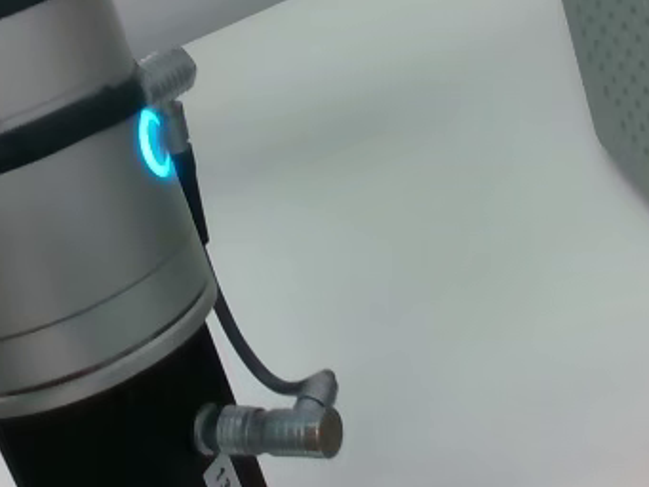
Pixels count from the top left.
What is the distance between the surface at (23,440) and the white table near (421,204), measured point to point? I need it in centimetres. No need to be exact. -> I'd say 28 centimetres.
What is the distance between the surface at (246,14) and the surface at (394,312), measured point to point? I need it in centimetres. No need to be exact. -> I'd say 33 centimetres.
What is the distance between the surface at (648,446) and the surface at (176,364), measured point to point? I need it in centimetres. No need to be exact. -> I'd say 18 centimetres.
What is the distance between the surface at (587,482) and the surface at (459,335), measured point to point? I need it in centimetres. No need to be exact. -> I'd say 8 centimetres.
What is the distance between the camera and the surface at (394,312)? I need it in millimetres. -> Its depth is about 437 millimetres.
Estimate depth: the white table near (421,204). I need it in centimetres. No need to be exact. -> It's roughly 48 centimetres from the lens.
